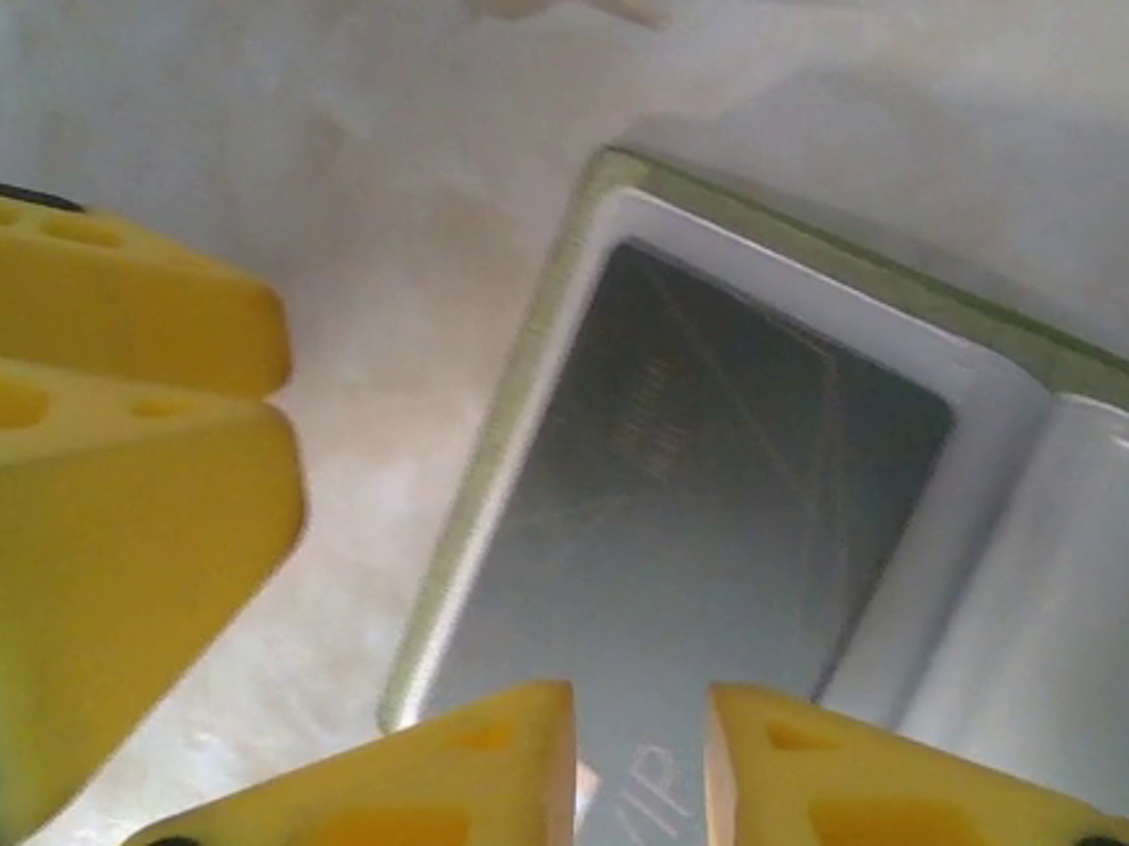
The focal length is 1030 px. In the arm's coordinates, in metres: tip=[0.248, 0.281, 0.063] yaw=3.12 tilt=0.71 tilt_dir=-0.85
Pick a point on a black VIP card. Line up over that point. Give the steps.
Black VIP card: pixel (725, 473)
Where the gripper would land: (814, 637)
Offset right in the image ≈ -0.011 m
Offset up in the image ≈ 0.021 m
Image right, in the arm's axes = (cos(yaw), sin(yaw)) = (cos(3.12), sin(3.12)) = (-1.000, 0.022)
Image up, in the arm's axes = (-sin(yaw), cos(yaw)) = (-0.022, -1.000)
Move = offset right × image right + offset up × image up = -0.011 × (-1.000, 0.022) + 0.021 × (-0.022, -1.000) = (0.011, -0.021) m
New position = tip + move = (0.248, 0.281) + (0.011, -0.021) = (0.259, 0.260) m
Distance to move = √(0.011² + (-0.021)²) = 0.024 m
Lined up before moving (within 0.02 m)? 0.024 ≥ 0.02, so no
